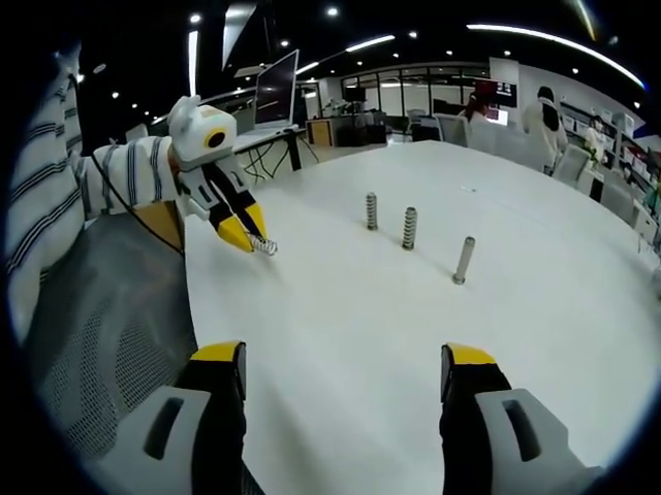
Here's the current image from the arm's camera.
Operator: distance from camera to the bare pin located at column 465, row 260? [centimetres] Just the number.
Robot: 20.8
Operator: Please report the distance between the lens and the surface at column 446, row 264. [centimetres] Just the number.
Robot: 25.3
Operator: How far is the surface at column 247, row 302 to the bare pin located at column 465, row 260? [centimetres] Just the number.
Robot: 25.2
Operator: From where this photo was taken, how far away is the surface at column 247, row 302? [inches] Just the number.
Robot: 9.4
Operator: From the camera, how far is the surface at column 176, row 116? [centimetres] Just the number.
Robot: 14.6
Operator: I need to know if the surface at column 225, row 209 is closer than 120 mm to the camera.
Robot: No
